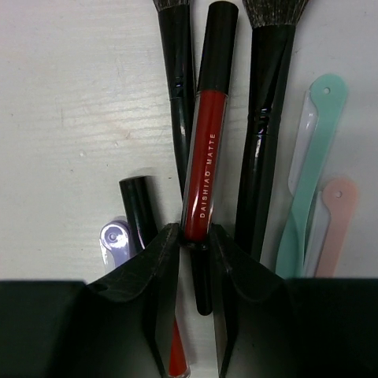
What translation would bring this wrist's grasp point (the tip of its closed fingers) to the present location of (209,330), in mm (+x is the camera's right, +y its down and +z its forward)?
(8, 51, 7)

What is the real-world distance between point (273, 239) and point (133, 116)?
8.8 centimetres

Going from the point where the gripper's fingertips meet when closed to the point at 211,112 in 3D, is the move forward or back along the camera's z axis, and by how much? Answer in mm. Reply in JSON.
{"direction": "back", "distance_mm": 18}

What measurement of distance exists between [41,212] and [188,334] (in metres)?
0.099

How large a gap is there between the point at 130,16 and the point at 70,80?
0.137 feet

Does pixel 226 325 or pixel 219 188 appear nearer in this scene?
pixel 226 325

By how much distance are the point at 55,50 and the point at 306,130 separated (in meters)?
0.126

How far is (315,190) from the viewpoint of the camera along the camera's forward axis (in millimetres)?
140

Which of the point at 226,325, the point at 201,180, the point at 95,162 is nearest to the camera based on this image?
the point at 226,325

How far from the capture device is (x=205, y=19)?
138 millimetres

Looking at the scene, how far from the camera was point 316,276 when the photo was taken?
144mm

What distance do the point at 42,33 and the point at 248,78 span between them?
0.338 feet

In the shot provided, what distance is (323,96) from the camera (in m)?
0.134

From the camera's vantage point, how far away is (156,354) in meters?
0.081

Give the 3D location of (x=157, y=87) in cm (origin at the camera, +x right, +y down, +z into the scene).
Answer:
(-1.5, -4.8, 14.6)

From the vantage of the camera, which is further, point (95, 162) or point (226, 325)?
point (95, 162)

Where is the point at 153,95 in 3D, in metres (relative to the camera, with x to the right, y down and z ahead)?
(-0.017, -0.044, 0.146)

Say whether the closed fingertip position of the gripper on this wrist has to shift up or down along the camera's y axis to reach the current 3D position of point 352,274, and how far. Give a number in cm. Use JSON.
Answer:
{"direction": "down", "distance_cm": 1.9}

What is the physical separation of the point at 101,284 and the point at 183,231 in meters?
0.064

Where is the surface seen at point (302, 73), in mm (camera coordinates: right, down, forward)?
(50, -51, 135)

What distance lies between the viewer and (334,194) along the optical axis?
0.138 m

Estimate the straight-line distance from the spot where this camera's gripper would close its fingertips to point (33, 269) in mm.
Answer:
91

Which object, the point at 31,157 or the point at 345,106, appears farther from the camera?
the point at 31,157

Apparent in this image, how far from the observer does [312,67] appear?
0.134 metres

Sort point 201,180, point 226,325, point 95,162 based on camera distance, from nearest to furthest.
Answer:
point 226,325, point 201,180, point 95,162

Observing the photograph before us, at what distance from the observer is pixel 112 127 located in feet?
0.497

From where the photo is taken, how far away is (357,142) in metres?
0.135
